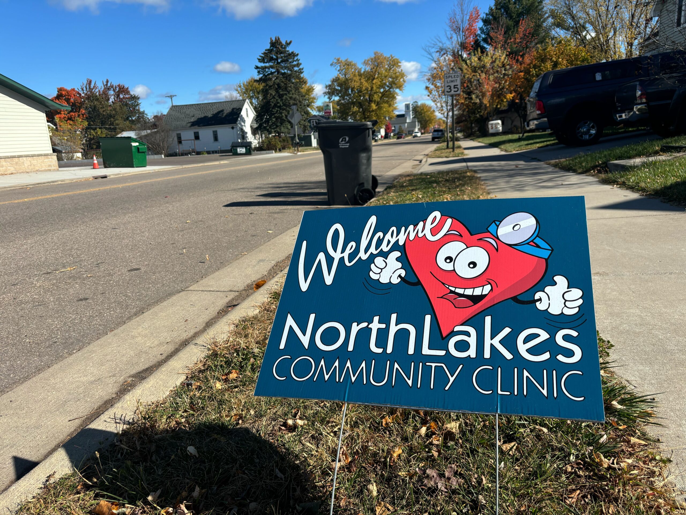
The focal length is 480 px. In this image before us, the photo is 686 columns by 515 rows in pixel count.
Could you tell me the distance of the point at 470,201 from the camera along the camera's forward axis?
2.16m

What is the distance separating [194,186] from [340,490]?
12.6 meters

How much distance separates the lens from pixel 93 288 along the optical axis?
186 inches

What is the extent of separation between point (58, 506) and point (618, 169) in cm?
899

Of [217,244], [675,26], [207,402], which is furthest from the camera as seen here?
[675,26]

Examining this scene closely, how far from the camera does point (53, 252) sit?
6.21m

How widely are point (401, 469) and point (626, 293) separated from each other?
7.64ft

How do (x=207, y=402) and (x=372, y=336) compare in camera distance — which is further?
(x=207, y=402)

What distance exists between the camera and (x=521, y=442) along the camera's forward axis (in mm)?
2131

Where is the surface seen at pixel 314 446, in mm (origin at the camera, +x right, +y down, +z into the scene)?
(-132, 872, 2219)

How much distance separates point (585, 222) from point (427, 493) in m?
1.24

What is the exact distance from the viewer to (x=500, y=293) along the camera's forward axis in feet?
6.04

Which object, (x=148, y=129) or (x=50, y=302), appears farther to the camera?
(x=148, y=129)

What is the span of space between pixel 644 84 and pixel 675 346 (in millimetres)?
11746

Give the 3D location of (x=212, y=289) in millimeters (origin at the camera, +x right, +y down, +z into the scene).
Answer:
(-1220, 303, 4504)

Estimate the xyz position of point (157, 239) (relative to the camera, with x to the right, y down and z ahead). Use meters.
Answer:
(-2.60, -0.25, 6.73)

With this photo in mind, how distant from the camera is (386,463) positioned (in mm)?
2102

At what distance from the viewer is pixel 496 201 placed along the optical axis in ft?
6.76

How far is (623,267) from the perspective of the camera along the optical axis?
3.96 metres

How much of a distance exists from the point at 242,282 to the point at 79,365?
1.76 meters

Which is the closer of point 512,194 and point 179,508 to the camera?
point 179,508

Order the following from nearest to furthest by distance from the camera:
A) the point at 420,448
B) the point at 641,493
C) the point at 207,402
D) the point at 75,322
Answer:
the point at 641,493, the point at 420,448, the point at 207,402, the point at 75,322

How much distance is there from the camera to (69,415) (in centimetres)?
256
